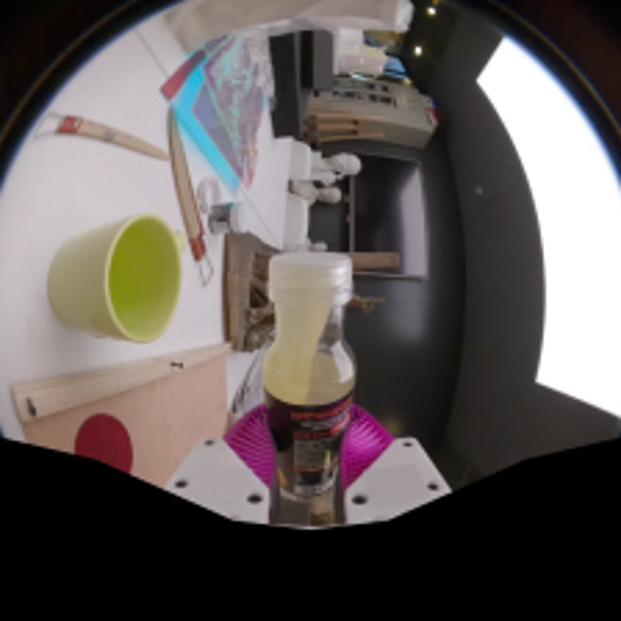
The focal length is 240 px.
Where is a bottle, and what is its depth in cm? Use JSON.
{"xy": [309, 367], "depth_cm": 9.5}
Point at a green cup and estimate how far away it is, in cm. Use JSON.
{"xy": [120, 278], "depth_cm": 14.9}
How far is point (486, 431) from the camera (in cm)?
174.5
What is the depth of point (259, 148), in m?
0.579
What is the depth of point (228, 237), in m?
0.448
